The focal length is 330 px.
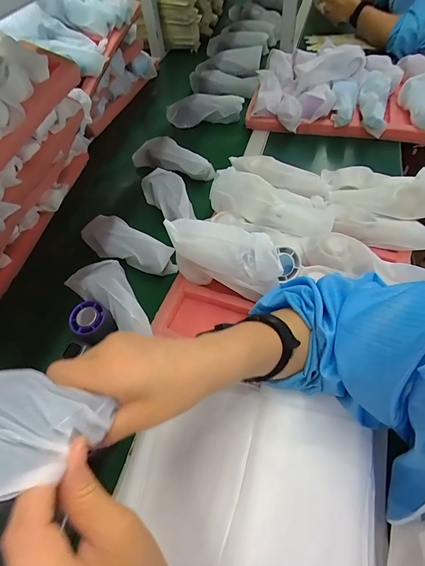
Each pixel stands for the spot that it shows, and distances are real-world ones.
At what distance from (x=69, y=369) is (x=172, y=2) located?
1213 millimetres

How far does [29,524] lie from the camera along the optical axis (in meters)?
0.14

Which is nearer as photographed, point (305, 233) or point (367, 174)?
point (305, 233)

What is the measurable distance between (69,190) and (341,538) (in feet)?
2.40

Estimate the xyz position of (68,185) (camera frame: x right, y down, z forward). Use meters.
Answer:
(-0.307, -0.208, 0.706)

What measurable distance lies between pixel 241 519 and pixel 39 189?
0.65 m

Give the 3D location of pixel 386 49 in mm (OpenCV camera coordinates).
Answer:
(576, -775, 1094)

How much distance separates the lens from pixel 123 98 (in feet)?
2.96

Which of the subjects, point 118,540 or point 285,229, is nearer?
point 118,540

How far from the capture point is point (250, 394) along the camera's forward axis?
1.304 ft

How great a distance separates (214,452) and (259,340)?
0.477 ft

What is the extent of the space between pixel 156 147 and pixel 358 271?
1.597 feet

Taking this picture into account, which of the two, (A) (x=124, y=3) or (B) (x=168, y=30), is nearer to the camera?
(A) (x=124, y=3)

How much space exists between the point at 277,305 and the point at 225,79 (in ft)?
2.54

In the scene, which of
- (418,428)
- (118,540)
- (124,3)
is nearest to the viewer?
(118,540)

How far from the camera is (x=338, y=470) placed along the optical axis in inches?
13.56

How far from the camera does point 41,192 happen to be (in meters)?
0.66

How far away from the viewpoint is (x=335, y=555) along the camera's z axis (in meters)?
0.30

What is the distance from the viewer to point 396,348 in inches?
10.86

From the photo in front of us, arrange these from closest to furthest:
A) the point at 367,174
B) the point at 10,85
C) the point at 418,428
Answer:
the point at 418,428 < the point at 10,85 < the point at 367,174

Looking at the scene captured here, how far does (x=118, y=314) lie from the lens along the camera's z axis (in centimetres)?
47.8

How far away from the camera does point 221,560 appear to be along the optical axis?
0.30m

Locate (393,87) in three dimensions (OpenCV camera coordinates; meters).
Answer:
(0.453, -0.490, 0.826)
